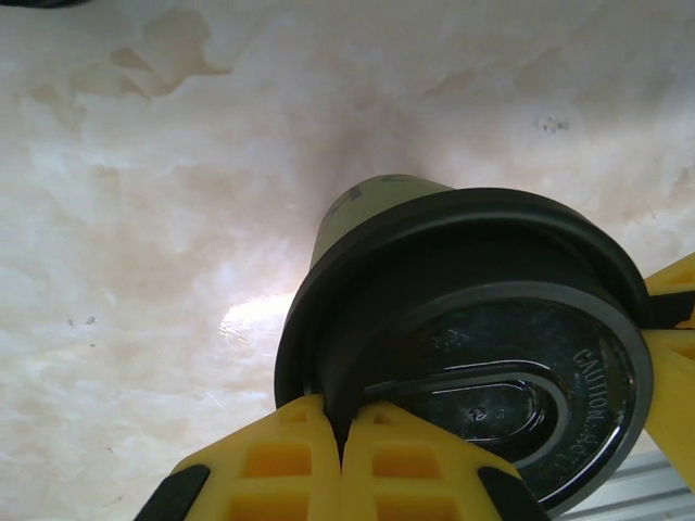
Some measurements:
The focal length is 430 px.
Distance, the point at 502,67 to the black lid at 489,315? 0.138 metres
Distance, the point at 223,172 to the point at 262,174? 0.017 metres
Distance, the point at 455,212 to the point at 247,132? 0.125 metres
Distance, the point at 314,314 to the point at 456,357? 0.030 metres
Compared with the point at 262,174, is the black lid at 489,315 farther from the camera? no
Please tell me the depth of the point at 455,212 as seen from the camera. 0.080 metres
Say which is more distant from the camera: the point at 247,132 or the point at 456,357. the point at 247,132
